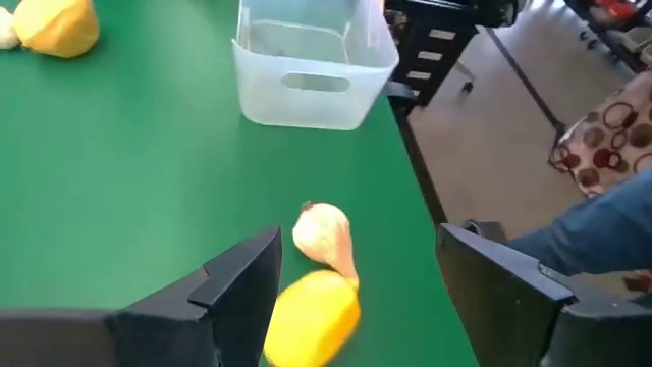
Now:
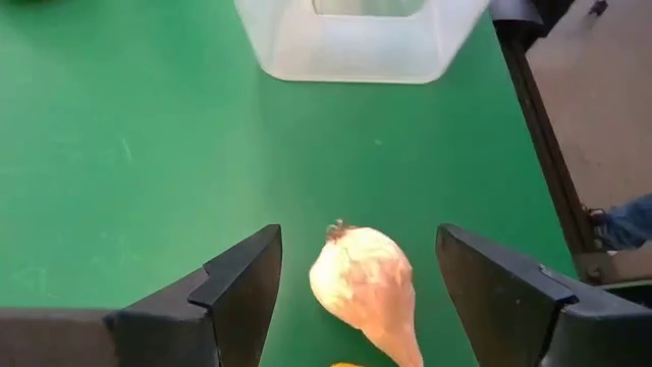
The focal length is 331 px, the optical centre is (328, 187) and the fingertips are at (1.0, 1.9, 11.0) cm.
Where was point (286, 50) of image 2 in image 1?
[265, 106]
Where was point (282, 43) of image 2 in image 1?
[263, 102]
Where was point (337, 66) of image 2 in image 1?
[296, 117]
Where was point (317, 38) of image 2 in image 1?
[286, 100]
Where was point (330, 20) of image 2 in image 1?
[295, 91]
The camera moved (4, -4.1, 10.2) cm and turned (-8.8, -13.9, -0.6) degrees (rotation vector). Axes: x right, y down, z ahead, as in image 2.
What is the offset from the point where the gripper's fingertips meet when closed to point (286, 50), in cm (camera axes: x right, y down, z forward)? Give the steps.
Match in image 1: (265, 106)
Lens distortion: small
With the camera's turn undone = (265, 106) rotated by (8.8, 13.9, 0.6) degrees = (346, 51)
Parallax in x = 346 - 286 = 60 px
Pixels from centre = 346 - 328 = 18 px
Depth = (focal length · move right - pixels from centre · move ahead) / parallax = (331 · 4 - 18 · 10.2) / 60 = (1324 - 183.6) / 60 = 1140.4 / 60 = 19.0 cm
Right of the camera = (x - centre x) · depth / focal length = (286 - 328) · 19.0 / 331 = -2.4 cm
Down from the camera = (y - centre y) · depth / focal length = (50 - 187) · 19.0 / 331 = -7.9 cm
Offset = (right, down, depth) - fingertips = (-2.4, -7.9, 19.0) - (1.0, 1.9, 11.0) = (-3.4, -9.8, 8.0) cm
Would closing now pinch that exact spot? no
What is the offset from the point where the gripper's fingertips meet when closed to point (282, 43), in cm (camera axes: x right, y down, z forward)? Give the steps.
Match in image 1: (263, 102)
Lens distortion: small
With the camera's turn undone = (263, 102) rotated by (8.8, 13.9, 0.6) degrees = (344, 47)
Parallax in x = 344 - 282 = 62 px
Pixels from centre = 344 - 328 = 16 px
Depth = (focal length · move right - pixels from centre · move ahead) / parallax = (331 · 4 - 16 · 10.2) / 62 = (1324 - 163.2) / 62 = 1160.8 / 62 = 18.7 cm
Right of the camera = (x - centre x) · depth / focal length = (282 - 328) · 18.7 / 331 = -2.6 cm
Down from the camera = (y - centre y) · depth / focal length = (43 - 187) · 18.7 / 331 = -8.1 cm
Offset = (right, down, depth) - fingertips = (-2.6, -8.1, 18.7) - (1.0, 1.9, 11.0) = (-3.6, -10.0, 7.7) cm
Would closing now pinch that exact spot? no
